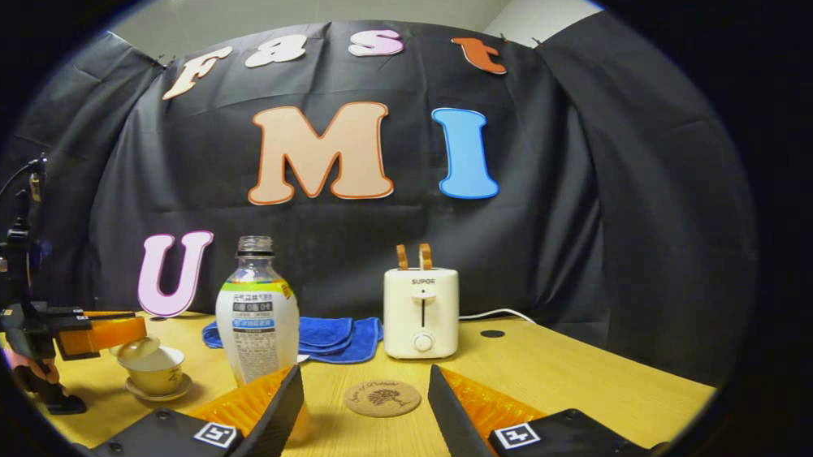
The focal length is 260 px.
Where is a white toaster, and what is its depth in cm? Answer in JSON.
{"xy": [420, 295], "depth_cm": 39.9}
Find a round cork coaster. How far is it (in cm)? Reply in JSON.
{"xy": [380, 398], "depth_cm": 27.8}
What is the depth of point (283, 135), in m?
0.581
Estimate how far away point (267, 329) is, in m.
0.162
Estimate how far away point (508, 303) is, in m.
0.631
